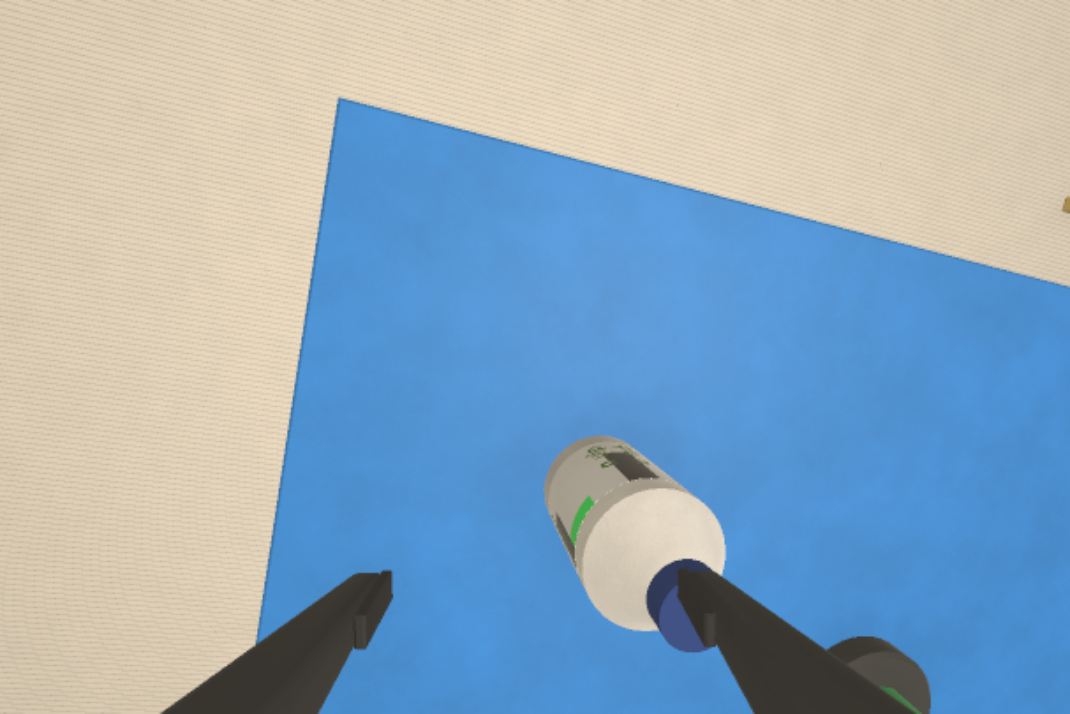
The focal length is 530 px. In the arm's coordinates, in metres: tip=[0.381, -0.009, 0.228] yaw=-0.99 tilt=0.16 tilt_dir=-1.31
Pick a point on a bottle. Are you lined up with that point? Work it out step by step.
Bottle: pixel (631, 535)
Spot straight below the gripper: (481, 407)
Error right in the picture ≈ 0.055 m
Error up in the picture ≈ -0.035 m
Picture right, in the arm's axes = (cos(yaw), sin(yaw)) = (cos(-0.99), sin(-0.99)) = (0.549, -0.836)
Picture up, in the arm's axes = (-sin(yaw), cos(yaw)) = (0.836, 0.549)
Move = error right × picture right + error up × picture up = 0.055 × (0.549, -0.836) + (-0.035) × (0.836, 0.549) = (0.001, -0.065) m
Goal = tip + move = (0.381, -0.009) + (0.001, -0.065) = (0.382, -0.074) m
Distance to move = √(0.001² + (-0.065)²) = 0.065 m
Lined up (within 0.02 m)? 0.065 ≥ 0.02, so no
